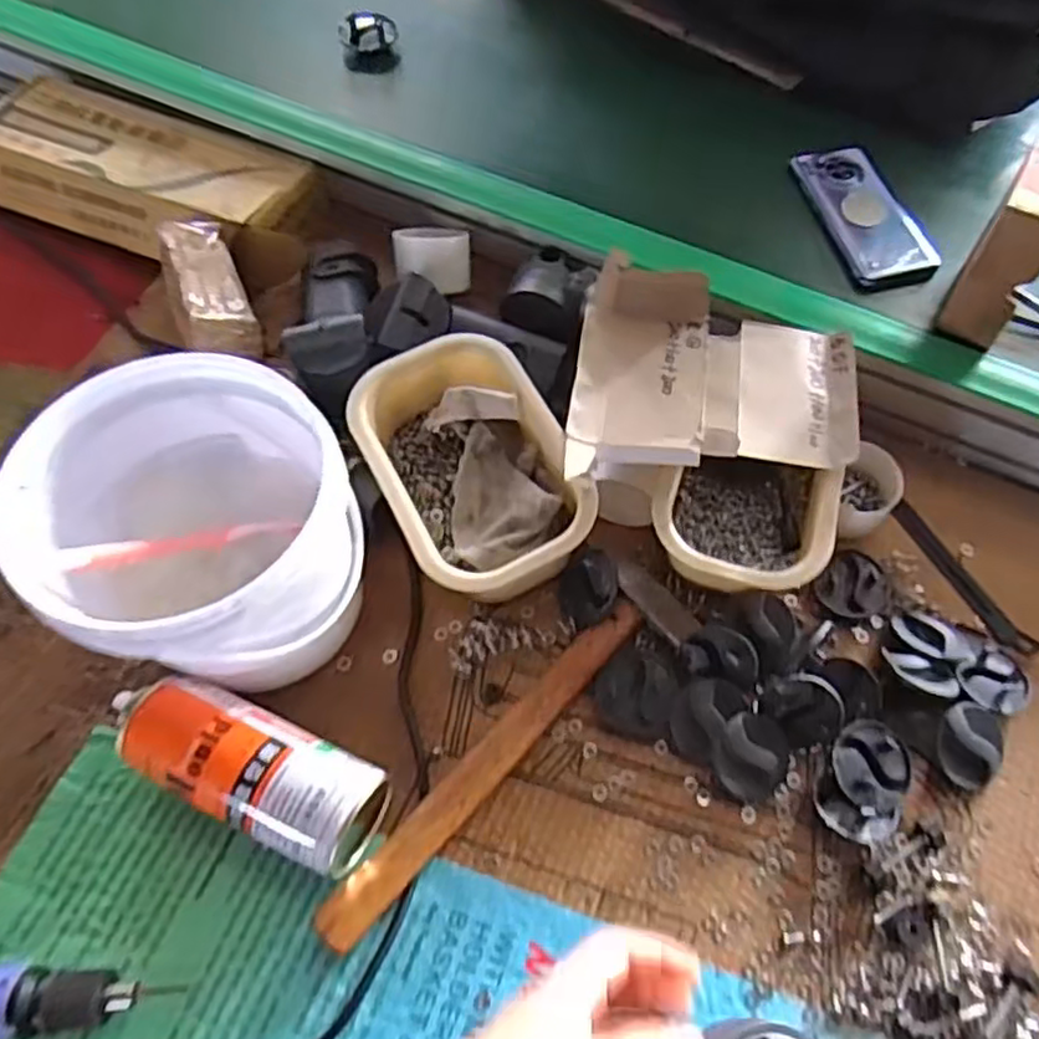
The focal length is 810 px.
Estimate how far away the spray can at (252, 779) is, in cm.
51.6
